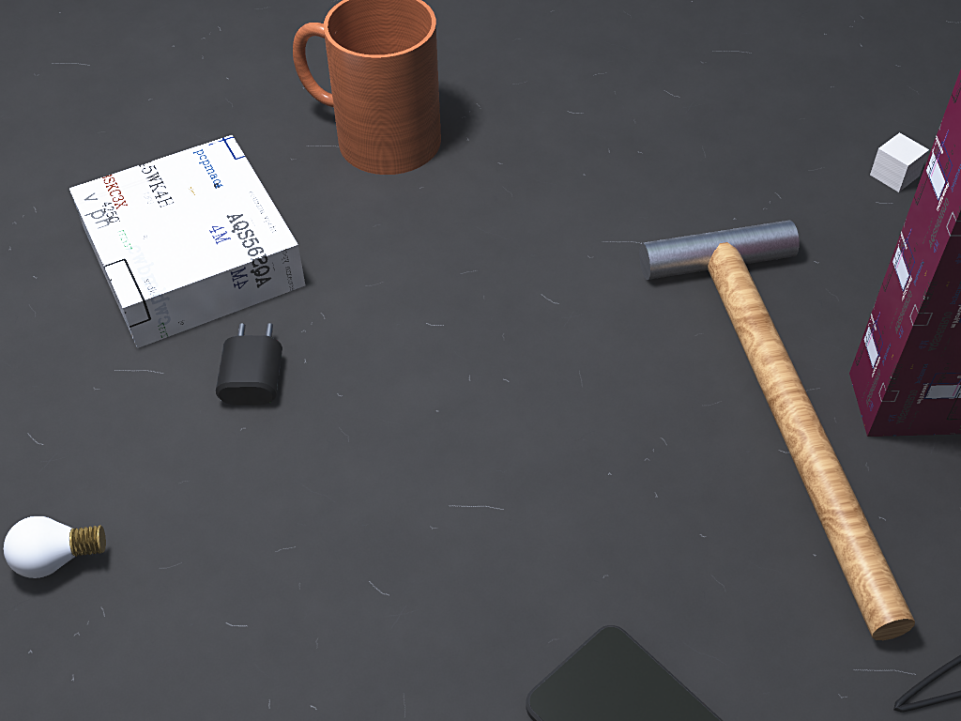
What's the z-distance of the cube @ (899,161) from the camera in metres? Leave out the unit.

0.900

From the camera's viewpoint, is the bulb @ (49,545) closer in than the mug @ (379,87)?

Yes.

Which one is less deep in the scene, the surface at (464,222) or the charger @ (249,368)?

charger @ (249,368)

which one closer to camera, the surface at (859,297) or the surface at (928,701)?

surface at (928,701)

